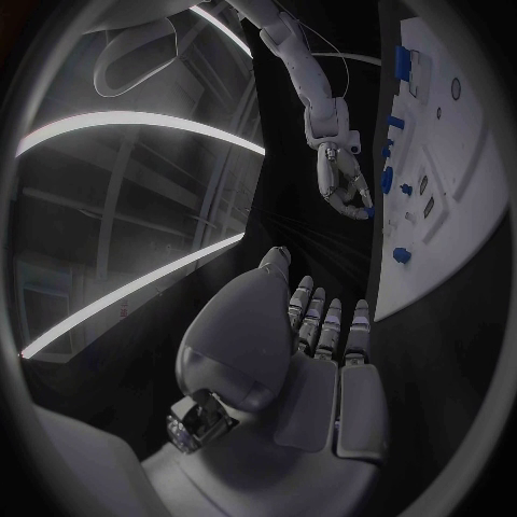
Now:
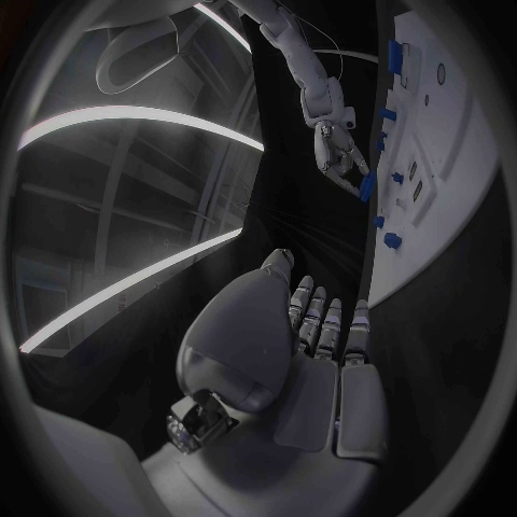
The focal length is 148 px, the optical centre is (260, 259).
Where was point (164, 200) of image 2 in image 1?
[165, 206]
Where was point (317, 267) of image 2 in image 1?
[319, 271]
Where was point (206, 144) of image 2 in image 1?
[207, 149]
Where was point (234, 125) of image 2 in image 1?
[235, 130]
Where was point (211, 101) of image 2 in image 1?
[212, 106]
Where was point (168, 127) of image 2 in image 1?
[169, 132]
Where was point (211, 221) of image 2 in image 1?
[213, 226]
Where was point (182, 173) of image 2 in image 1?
[184, 178]
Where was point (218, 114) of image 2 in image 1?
[219, 119]
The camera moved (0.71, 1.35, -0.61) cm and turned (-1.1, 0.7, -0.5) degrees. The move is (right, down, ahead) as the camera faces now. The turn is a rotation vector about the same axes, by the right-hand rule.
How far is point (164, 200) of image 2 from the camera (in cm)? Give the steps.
Match in image 1: (165, 206)
Lens distortion: too large to triangulate
Depth: about 181.0 cm
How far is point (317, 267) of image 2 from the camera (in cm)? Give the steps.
Match in image 1: (319, 271)
Lens distortion: small
Without the rotation = (319, 271) rotated by (1.1, -0.7, 0.5) degrees = (317, 269)
Parallax in y = 269 - 267 = 2 px, too small to triangulate
Depth: about 102.6 cm
